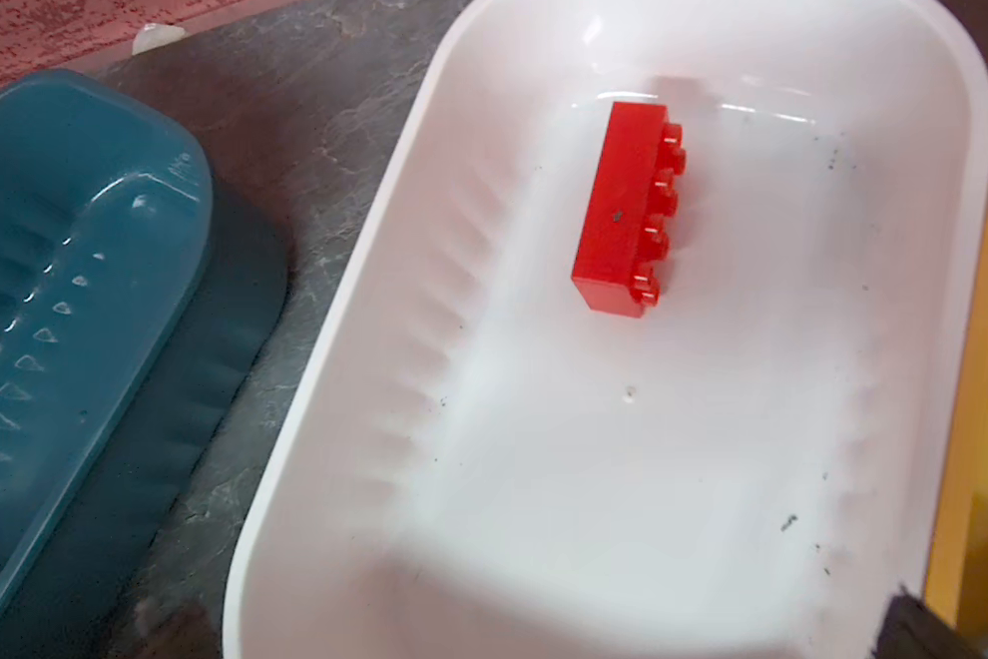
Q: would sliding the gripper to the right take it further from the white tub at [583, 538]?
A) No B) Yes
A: A)
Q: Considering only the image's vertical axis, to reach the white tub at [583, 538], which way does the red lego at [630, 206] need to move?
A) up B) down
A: B)
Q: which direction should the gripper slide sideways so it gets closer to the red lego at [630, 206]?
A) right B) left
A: A)
